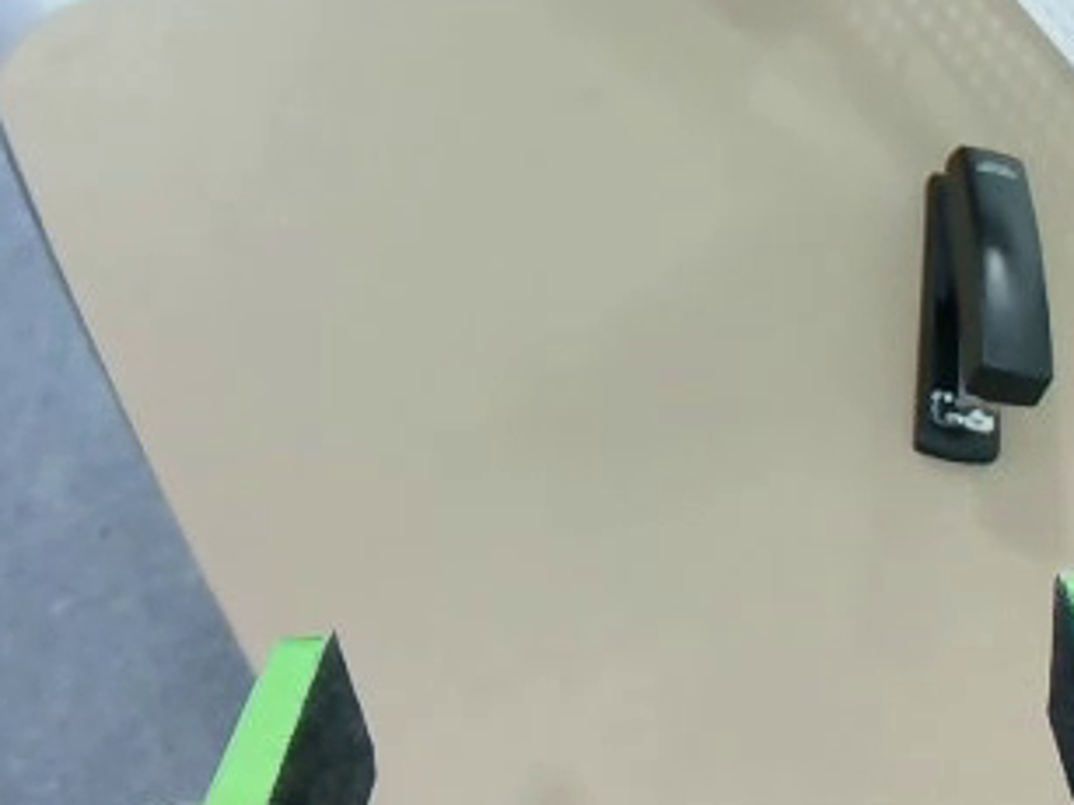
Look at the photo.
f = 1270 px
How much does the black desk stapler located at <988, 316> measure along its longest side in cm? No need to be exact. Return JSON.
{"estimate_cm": 12}
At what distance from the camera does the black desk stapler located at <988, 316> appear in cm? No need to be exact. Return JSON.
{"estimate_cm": 42}
